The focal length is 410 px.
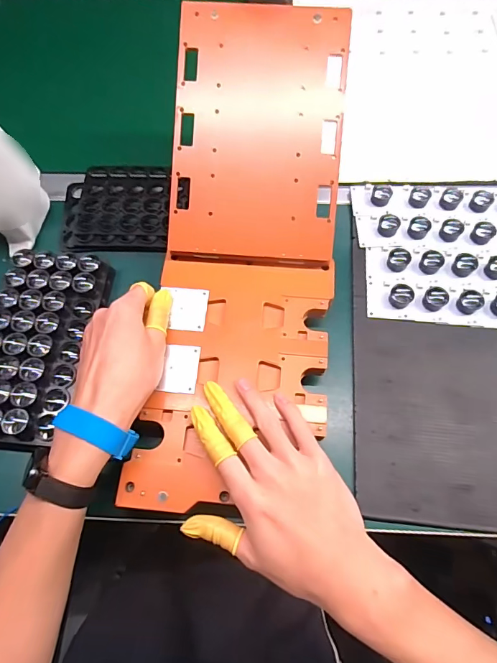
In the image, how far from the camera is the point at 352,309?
418 mm

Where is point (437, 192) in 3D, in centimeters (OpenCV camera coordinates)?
(21.6, -15.9, 46.8)

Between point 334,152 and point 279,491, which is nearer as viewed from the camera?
point 279,491

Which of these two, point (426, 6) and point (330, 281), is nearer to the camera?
point (330, 281)

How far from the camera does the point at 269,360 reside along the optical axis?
14.46 inches

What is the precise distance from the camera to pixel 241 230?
396mm

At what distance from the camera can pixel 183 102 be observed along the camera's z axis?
389 mm

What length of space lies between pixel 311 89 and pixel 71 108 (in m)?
0.777

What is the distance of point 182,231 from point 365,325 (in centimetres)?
20.4

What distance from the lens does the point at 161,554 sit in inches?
19.52

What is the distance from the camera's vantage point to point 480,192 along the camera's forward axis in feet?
1.508

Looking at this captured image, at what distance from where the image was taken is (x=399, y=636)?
257 mm

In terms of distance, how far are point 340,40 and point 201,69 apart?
0.432 feet

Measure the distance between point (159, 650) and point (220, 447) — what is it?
0.290 m

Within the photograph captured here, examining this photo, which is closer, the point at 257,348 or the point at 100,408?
the point at 100,408

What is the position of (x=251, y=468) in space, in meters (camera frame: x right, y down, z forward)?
(0.002, 0.104, 0.306)

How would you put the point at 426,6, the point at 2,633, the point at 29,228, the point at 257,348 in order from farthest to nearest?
the point at 426,6
the point at 29,228
the point at 257,348
the point at 2,633

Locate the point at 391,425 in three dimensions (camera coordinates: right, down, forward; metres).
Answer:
(0.129, 0.085, 0.367)

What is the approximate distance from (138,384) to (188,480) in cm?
8.7

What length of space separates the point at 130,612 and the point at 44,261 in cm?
40.7

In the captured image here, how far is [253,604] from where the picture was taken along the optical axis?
42.6cm

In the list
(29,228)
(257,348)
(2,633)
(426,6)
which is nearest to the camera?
(2,633)

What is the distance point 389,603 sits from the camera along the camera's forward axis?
0.862ft
